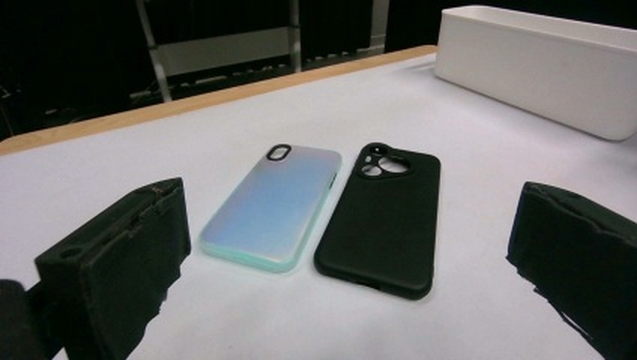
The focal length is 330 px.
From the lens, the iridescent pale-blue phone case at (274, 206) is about 261 mm away.
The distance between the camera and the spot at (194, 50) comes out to 1593 mm.
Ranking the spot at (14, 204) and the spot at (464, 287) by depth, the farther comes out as the spot at (14, 204).
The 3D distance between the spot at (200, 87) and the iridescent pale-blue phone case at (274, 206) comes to 1971 mm.
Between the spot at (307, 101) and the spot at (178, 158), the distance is 191 mm.
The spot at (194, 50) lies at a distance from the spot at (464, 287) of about 1707 mm.
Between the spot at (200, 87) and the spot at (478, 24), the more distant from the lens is the spot at (200, 87).
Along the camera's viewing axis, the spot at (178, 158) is 329 mm out.
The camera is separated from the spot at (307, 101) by 444 mm.
